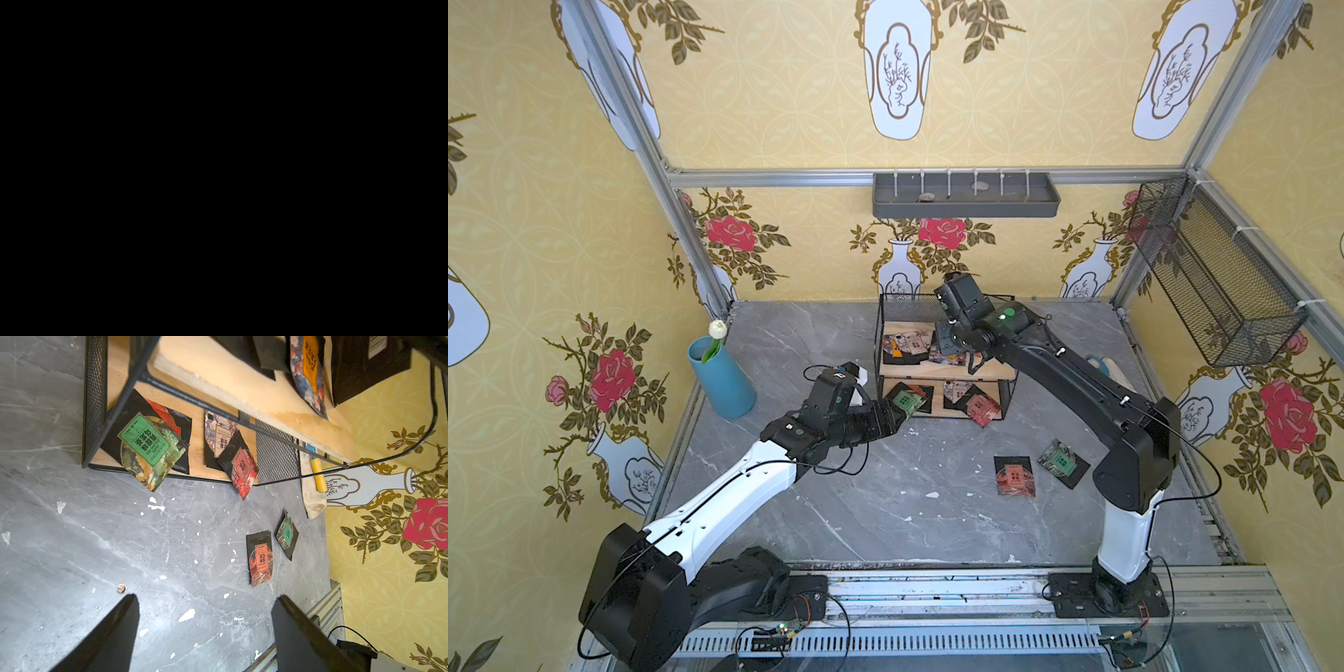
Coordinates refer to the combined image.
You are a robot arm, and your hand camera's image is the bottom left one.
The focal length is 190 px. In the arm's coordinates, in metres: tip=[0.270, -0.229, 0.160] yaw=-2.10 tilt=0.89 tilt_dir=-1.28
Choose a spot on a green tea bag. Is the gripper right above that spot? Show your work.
Green tea bag: at (149, 441)
Where the gripper would land: (116, 562)
Offset right in the image ≈ 0.020 m
Offset up in the image ≈ 0.129 m
Image right, in the arm's axes = (cos(yaw), sin(yaw)) = (cos(-2.10), sin(-2.10)) = (-0.505, -0.863)
Image up, in the arm's axes = (-sin(yaw), cos(yaw)) = (0.863, -0.505)
Move = offset right × image right + offset up × image up = 0.020 × (-0.505, -0.863) + 0.129 × (0.863, -0.505) = (0.101, -0.082) m
New position = tip + move = (0.270, -0.229) + (0.101, -0.082) = (0.371, -0.311) m
Length of the move = √(0.101² + (-0.082)²) = 0.130 m
Lined up (within 0.02 m)? 0.130 ≥ 0.02, so no
